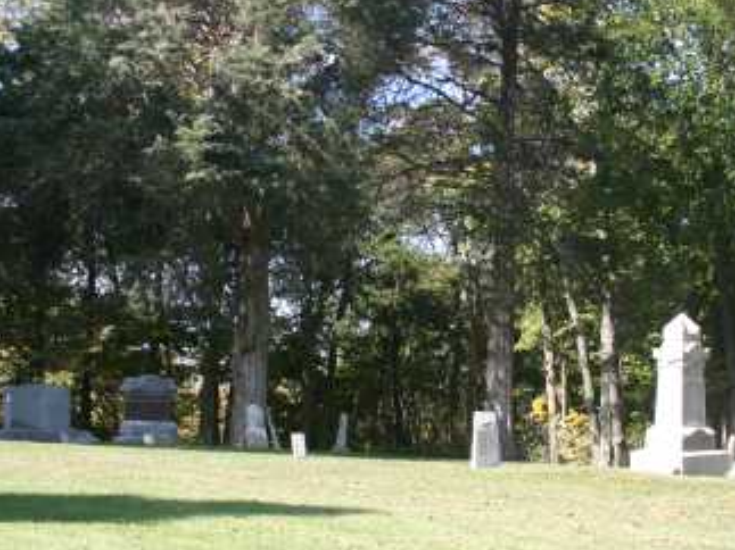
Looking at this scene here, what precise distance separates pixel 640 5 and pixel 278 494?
21.0 meters

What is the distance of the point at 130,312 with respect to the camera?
4329 centimetres

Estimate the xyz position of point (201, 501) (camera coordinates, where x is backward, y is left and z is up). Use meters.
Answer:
(-17.43, 1.91, -2.62)

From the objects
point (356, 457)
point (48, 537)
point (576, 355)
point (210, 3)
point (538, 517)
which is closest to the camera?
point (48, 537)

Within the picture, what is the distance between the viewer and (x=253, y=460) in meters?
25.4

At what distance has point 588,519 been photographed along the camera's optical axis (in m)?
17.7

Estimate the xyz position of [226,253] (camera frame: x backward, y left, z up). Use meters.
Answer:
(-36.51, 3.40, 0.53)

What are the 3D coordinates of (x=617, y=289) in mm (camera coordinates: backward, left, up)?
(-36408, -6191, -368)

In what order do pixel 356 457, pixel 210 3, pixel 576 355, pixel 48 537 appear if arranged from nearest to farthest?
pixel 48 537 → pixel 356 457 → pixel 210 3 → pixel 576 355

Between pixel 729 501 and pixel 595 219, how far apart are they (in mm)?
15682

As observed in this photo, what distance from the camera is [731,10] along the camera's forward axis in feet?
110

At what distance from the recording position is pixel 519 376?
51165 millimetres

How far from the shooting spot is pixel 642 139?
34.9 m

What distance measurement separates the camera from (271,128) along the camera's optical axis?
3095 centimetres

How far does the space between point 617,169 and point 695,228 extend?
2442mm

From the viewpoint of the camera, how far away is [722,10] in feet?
110

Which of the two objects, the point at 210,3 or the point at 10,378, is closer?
the point at 210,3

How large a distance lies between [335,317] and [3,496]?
3279 centimetres

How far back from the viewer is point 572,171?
35466 mm

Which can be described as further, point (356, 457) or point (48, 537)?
point (356, 457)

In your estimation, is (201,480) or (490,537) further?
(201,480)

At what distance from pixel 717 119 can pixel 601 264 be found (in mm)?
4443

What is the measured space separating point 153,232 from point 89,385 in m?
12.2
